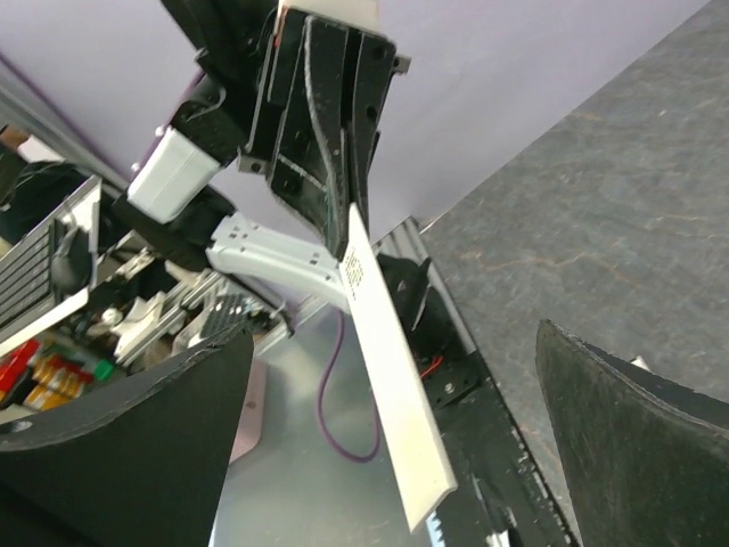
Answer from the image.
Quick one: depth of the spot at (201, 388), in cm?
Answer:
Approx. 11.2 cm
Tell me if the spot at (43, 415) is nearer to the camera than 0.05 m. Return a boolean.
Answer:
False
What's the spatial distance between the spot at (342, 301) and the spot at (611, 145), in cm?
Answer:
Approx. 43.4 cm
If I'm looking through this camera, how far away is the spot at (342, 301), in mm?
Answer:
Approx. 570 mm
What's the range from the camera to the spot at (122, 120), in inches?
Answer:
Approx. 29.2 in
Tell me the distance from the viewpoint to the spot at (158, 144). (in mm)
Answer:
Approx. 465 mm
